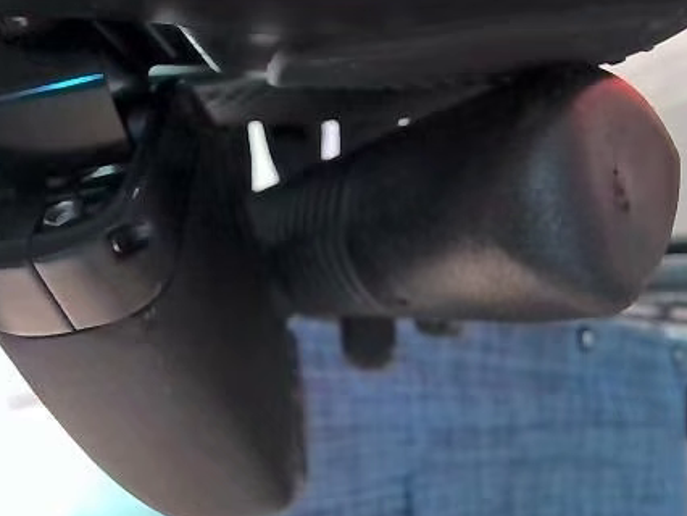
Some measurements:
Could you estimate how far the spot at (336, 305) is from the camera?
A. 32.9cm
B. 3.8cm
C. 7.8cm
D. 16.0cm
C. 7.8cm
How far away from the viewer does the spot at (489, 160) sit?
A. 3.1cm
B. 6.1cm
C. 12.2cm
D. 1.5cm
B. 6.1cm
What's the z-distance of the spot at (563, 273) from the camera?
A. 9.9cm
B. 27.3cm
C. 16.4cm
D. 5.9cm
D. 5.9cm
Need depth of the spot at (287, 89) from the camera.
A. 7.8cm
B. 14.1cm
A. 7.8cm
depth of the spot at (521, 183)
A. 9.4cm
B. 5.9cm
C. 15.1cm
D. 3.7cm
B. 5.9cm
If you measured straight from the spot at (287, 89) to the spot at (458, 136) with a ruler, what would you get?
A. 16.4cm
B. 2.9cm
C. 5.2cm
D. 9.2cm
B. 2.9cm
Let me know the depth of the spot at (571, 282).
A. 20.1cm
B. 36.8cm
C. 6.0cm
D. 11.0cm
C. 6.0cm
